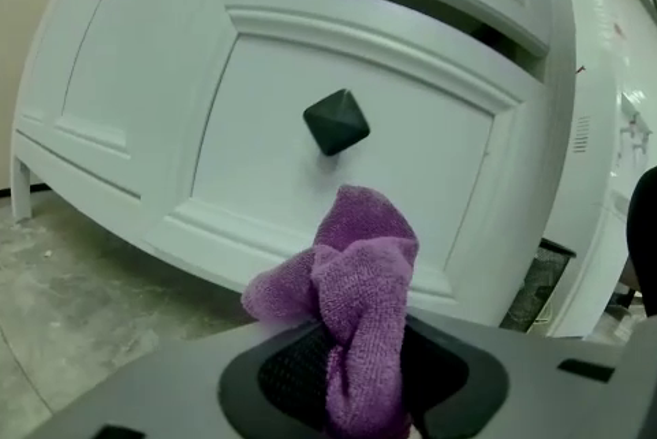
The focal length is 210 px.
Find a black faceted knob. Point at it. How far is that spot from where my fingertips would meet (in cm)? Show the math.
Where the fingertips would meet: at (373, 302), depth ≈ 11.0 cm
Black faceted knob: at (333, 121), depth ≈ 10.8 cm
Forward = object depth - fingertip depth = 10.8 - 11.0 = -0.2 cm
Right of the fingertips ≈ -2.2 cm
Down from the fingertips ≈ -10.1 cm
Straight-line distance = √(forward² + right² + down²) = √((-0.2)² + (-2.2)² + (-10.1)²) = 10.3 cm
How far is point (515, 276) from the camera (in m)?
0.155
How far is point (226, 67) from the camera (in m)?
0.113
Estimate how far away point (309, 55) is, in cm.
11.5
